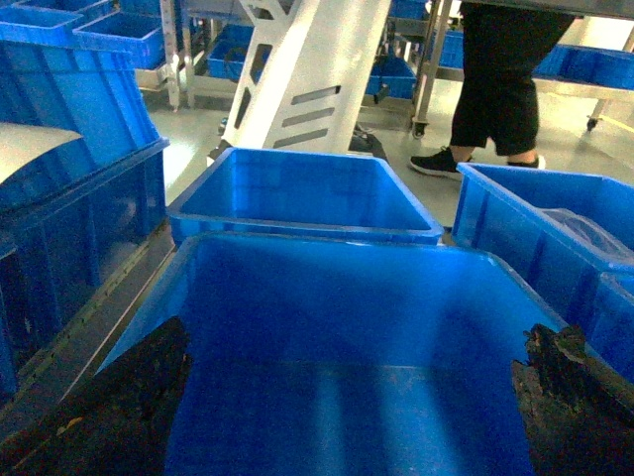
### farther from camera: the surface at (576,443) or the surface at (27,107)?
The surface at (27,107).

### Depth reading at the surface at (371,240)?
Around 44.1 cm.

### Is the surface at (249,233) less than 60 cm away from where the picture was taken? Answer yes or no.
Yes.

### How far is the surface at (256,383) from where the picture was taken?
Around 43.8 cm.

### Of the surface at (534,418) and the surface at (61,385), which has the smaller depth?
The surface at (534,418).

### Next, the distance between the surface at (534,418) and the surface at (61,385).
Around 46.6 cm.

